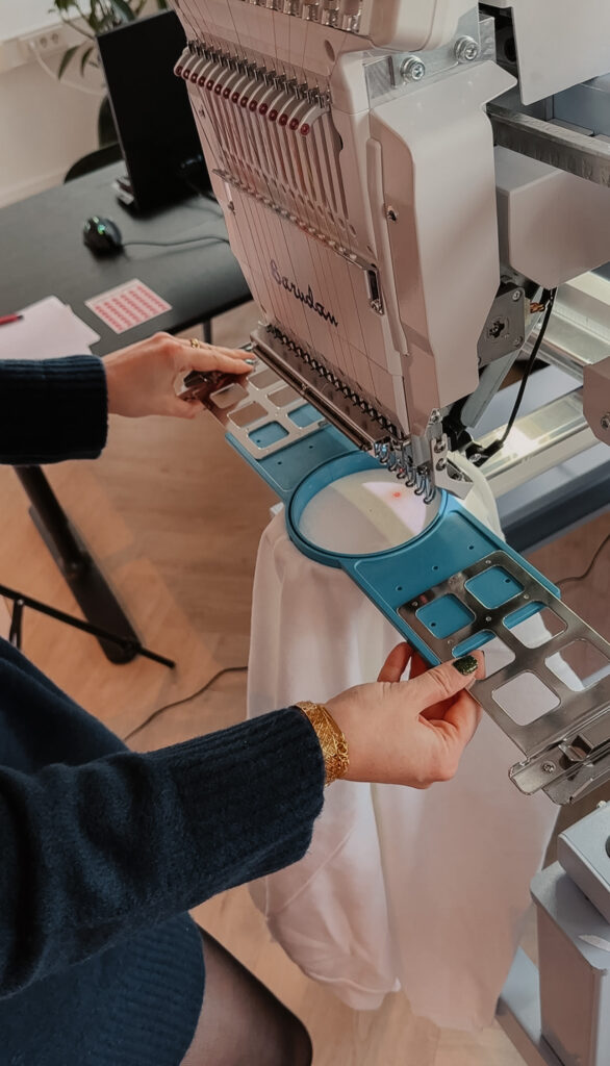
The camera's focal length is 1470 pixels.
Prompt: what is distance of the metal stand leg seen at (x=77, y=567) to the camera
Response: About 254.7 cm from the camera.

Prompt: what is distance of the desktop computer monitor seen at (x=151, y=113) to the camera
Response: About 214.6 cm from the camera.

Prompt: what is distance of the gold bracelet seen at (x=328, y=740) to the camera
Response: About 124.7 cm from the camera.

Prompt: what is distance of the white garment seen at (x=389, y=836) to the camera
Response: About 164.8 cm from the camera.

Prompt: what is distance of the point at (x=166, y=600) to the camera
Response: About 252.1 cm from the camera.

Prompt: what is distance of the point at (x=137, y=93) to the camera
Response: About 210.6 cm from the camera.

